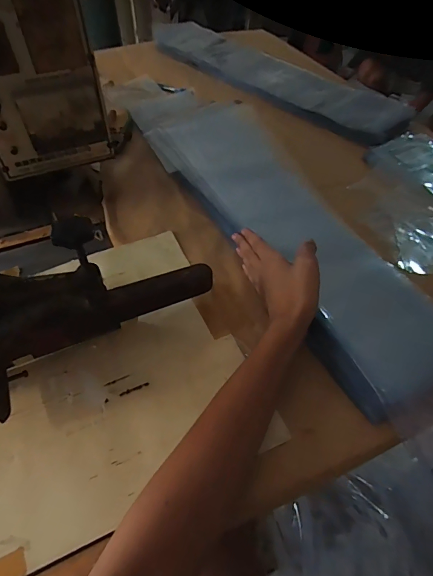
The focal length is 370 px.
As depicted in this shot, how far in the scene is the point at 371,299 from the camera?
0.43 metres

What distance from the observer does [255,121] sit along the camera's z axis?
64.0 cm

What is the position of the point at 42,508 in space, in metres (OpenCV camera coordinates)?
(-0.152, 0.192, 0.321)

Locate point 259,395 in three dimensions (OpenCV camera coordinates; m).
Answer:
(0.040, 0.099, 0.338)

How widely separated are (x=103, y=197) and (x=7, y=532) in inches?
17.70

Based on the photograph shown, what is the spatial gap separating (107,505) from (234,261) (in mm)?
318

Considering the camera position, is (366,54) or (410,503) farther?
(366,54)

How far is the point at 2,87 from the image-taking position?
0.43 m

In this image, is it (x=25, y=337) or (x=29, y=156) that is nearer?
(x=25, y=337)

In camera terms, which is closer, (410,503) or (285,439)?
(285,439)

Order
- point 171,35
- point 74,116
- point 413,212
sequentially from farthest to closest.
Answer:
1. point 171,35
2. point 413,212
3. point 74,116

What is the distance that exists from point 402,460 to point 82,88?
1.27m

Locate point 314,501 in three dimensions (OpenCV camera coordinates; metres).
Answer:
(0.299, 0.651, 1.126)

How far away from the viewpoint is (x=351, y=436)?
1.177ft

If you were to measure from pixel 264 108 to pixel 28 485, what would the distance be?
2.328 feet

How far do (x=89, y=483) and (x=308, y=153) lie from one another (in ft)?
1.88

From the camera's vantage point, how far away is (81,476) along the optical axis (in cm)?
33.6

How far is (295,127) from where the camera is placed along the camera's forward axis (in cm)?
67.9

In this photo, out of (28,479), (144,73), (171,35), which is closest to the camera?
(28,479)

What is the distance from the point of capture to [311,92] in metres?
0.79

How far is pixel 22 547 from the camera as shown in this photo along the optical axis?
0.30 metres

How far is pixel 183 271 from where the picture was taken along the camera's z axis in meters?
0.42

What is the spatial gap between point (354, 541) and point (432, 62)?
7.853 feet
